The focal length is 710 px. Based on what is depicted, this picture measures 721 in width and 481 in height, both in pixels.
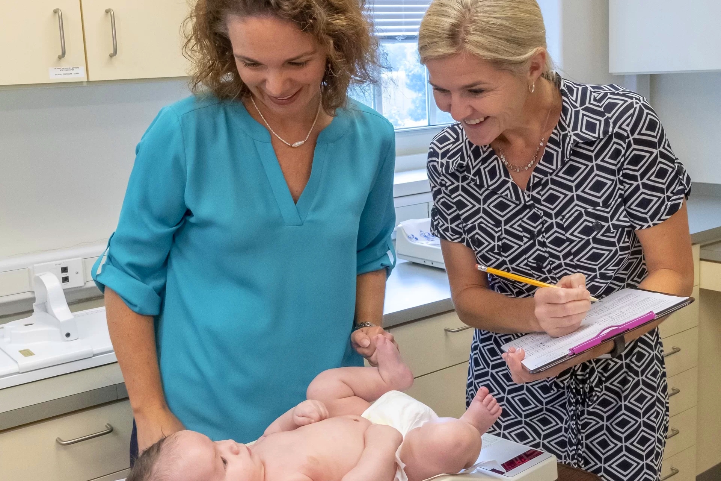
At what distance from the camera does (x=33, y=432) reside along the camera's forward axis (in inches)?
61.6

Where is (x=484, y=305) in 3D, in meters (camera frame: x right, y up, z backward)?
(0.24, -0.13, -1.40)

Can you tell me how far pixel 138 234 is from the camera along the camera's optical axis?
120cm

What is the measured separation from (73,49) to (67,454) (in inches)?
38.3

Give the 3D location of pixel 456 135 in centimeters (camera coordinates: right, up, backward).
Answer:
(19, 21, -143)

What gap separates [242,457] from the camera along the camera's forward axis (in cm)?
112

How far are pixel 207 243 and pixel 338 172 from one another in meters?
0.27

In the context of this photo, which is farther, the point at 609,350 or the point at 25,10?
the point at 25,10

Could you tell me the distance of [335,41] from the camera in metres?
1.21

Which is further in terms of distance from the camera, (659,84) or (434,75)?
(659,84)

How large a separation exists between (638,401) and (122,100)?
5.66ft

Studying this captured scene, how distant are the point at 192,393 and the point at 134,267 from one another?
252 millimetres

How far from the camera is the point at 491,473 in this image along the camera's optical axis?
3.47 ft

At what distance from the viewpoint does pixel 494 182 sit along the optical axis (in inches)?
54.2

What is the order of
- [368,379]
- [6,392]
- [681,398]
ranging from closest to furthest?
[368,379] → [6,392] → [681,398]

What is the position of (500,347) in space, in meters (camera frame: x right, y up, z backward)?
(0.29, -0.22, -1.48)

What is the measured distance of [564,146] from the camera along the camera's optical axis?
131 centimetres

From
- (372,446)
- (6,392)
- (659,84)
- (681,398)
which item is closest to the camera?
(372,446)

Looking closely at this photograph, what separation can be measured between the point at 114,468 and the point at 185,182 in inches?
33.7

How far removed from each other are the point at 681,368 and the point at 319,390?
189 cm

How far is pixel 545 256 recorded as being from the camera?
136 cm

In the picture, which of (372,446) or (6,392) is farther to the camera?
(6,392)

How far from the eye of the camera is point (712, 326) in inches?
108
